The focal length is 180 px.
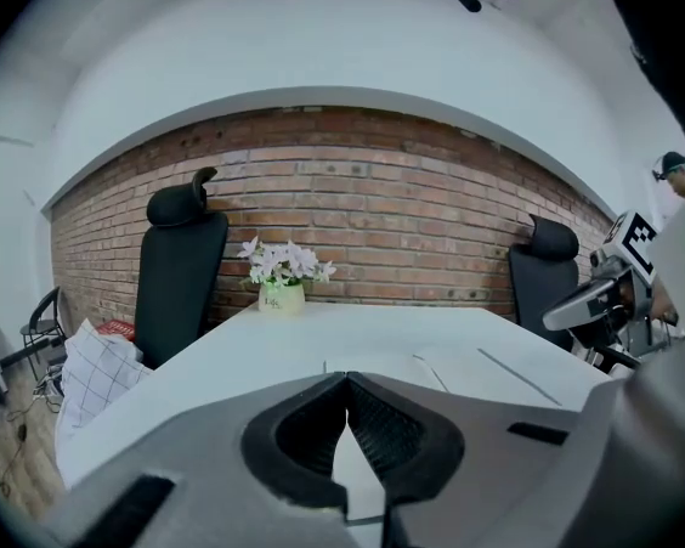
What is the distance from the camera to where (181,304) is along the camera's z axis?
37.6 centimetres

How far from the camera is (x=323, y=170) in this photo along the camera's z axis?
0.582 metres

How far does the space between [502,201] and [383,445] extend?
0.929m

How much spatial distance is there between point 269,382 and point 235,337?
158 mm

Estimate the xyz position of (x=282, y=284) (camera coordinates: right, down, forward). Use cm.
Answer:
(-14.9, 2.6, 43.9)

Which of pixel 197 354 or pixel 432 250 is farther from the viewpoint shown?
pixel 432 250

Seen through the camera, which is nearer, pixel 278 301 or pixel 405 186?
pixel 278 301

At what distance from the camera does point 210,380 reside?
19.0 cm

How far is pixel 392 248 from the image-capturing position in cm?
61.8

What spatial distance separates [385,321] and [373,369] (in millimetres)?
213

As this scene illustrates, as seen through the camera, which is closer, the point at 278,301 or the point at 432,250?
the point at 278,301

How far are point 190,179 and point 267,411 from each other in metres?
0.891

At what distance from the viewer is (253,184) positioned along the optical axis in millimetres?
582

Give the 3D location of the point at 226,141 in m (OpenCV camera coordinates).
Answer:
(-0.446, -0.518, 0.555)

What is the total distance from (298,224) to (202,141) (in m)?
0.568

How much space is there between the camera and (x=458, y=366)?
25.0cm

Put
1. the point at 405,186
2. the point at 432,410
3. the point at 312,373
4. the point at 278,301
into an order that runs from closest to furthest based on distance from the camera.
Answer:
1. the point at 432,410
2. the point at 312,373
3. the point at 278,301
4. the point at 405,186

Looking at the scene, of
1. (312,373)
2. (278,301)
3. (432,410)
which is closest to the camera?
(432,410)

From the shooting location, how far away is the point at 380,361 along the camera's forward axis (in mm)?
274

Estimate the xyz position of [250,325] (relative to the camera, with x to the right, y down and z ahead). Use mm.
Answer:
(-207, 114, 377)

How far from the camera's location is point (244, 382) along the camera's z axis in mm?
202

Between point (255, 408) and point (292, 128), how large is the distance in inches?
30.78

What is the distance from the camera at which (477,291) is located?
0.643 metres
